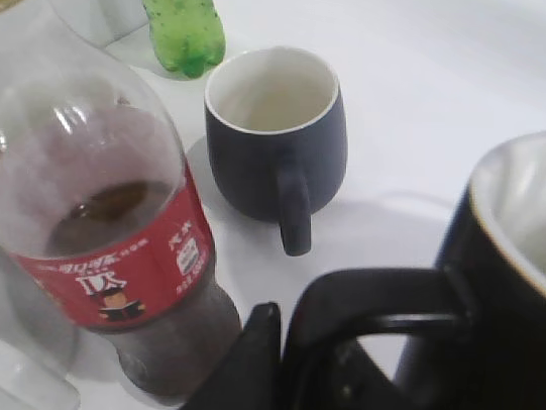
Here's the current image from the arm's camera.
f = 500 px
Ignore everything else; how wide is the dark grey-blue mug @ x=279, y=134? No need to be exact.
roughly 3 inches
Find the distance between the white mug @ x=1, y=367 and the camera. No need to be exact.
That's 8 inches.
